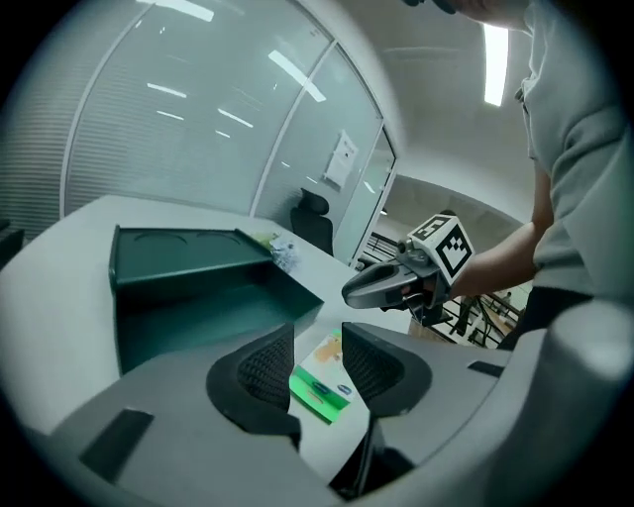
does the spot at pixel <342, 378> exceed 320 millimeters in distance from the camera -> Nope
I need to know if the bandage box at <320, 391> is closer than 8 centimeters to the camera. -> Nope
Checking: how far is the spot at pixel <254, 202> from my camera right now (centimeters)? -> ~93.7 centimeters
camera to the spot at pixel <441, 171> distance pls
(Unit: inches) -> ~81.7 inches
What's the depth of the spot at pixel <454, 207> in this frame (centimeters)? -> ~242.6 centimeters
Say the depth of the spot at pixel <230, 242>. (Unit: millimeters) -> ~277 millimeters
